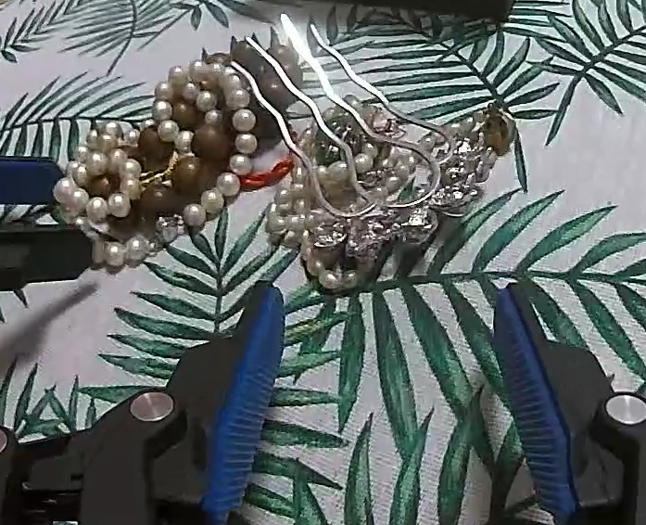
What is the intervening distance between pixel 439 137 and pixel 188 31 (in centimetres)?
15.7

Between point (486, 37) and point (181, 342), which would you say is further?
point (486, 37)

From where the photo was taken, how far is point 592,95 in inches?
7.26

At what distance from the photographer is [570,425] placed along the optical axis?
78 millimetres

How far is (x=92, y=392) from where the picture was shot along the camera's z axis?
0.509ft

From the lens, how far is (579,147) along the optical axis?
0.17 metres

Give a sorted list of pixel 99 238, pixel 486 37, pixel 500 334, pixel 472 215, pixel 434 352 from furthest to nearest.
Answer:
pixel 486 37 → pixel 99 238 → pixel 472 215 → pixel 434 352 → pixel 500 334

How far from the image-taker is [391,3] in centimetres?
24.2

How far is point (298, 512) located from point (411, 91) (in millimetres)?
152

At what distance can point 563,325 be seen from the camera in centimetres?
13.8

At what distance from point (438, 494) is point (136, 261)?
118 millimetres

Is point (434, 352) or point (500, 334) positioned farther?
point (434, 352)

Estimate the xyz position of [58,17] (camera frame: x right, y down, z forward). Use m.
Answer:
(-0.180, -0.152, 0.325)

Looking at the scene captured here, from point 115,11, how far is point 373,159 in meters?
0.23

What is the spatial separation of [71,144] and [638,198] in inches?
8.77

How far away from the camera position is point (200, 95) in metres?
0.19

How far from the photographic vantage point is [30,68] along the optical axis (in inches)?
11.30

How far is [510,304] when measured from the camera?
0.11 metres

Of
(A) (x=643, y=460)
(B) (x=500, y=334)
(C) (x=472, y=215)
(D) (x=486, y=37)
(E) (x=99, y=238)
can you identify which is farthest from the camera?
(D) (x=486, y=37)

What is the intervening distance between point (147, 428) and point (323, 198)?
10.5cm

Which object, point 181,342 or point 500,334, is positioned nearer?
point 500,334

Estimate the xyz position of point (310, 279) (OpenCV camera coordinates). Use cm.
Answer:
(-0.4, 0.5, 16.5)

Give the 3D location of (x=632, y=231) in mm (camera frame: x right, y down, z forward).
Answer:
(89, -6, 149)
